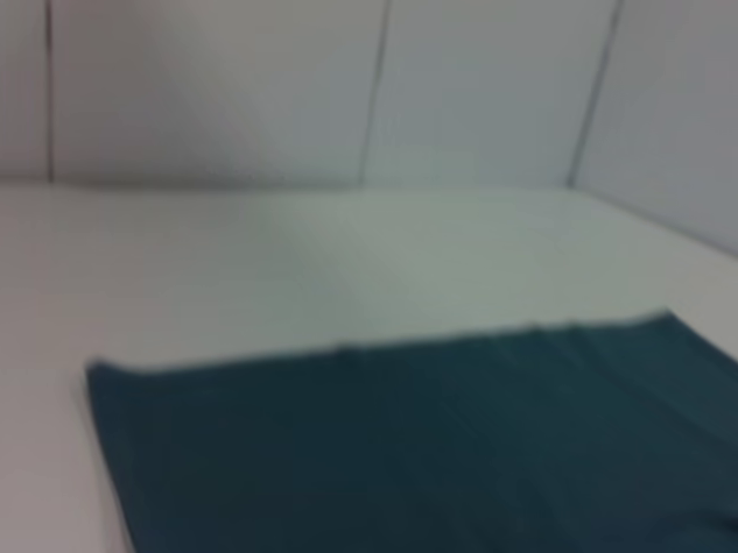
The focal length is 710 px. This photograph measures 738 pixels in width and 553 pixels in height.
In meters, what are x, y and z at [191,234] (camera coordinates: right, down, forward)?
(-0.172, -0.041, 0.688)

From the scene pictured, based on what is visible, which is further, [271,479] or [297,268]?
[297,268]

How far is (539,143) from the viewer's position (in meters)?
1.122

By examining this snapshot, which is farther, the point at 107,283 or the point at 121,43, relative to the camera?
the point at 121,43

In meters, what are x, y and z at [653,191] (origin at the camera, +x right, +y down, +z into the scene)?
(0.409, -0.123, 1.037)

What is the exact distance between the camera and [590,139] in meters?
1.126

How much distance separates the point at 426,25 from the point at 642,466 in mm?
675

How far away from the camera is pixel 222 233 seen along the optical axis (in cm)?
70.3

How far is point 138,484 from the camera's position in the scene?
36.5 centimetres

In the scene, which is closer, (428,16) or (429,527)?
(429,527)

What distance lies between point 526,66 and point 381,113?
0.793 ft

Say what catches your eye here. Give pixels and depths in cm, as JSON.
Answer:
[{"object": "shirt", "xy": [437, 445], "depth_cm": 43.6}]

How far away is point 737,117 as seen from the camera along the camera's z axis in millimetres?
922

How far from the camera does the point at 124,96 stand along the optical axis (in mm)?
807

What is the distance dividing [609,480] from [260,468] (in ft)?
0.682

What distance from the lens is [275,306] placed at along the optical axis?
0.574 m

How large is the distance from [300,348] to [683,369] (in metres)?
0.310

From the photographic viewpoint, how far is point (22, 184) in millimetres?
740
